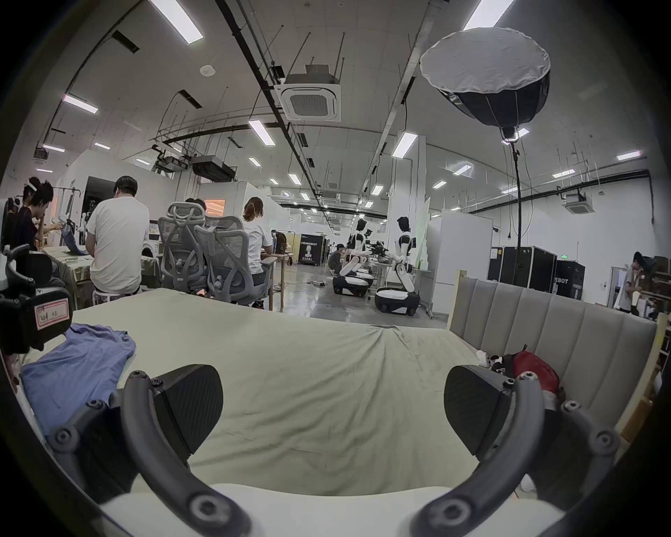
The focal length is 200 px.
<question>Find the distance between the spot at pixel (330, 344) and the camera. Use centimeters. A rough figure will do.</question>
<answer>80 cm</answer>
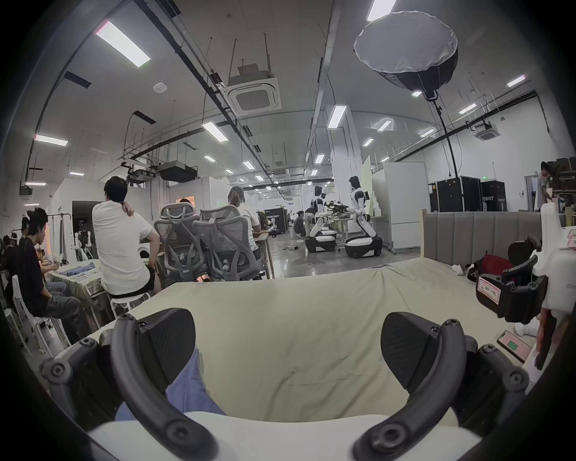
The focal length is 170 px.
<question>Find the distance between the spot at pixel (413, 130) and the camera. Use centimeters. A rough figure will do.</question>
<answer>554 cm</answer>
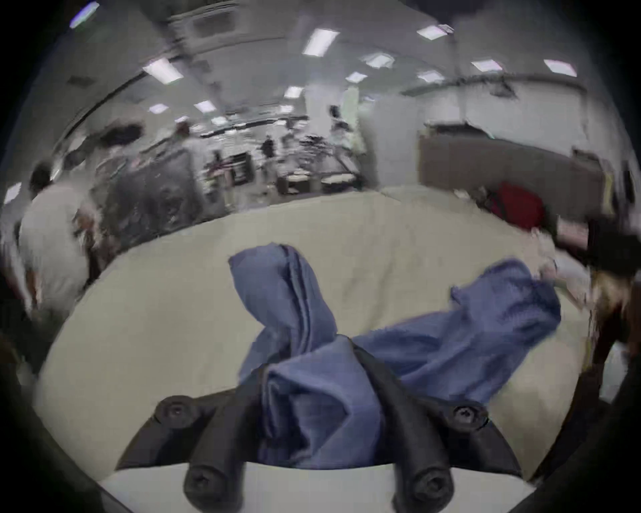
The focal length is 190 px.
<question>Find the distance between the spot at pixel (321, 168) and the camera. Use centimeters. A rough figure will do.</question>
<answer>376 cm</answer>
